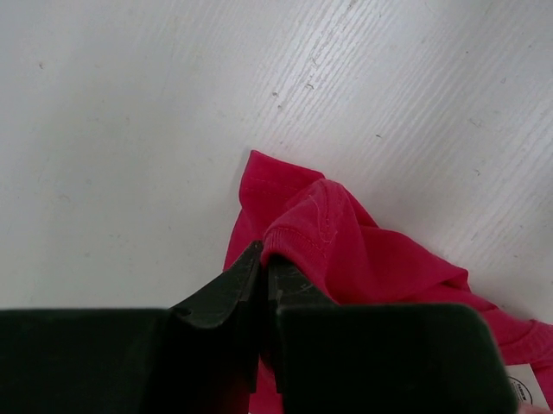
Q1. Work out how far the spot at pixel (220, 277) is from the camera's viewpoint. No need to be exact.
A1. 10 centimeters

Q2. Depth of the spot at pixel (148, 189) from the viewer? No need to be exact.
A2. 20 centimeters

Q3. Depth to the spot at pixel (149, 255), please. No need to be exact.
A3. 21 centimeters

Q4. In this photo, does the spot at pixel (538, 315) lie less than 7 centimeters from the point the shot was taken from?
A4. No

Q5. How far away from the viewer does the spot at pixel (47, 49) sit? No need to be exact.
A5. 20 centimeters

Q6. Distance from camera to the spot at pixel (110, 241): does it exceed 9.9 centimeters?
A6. Yes

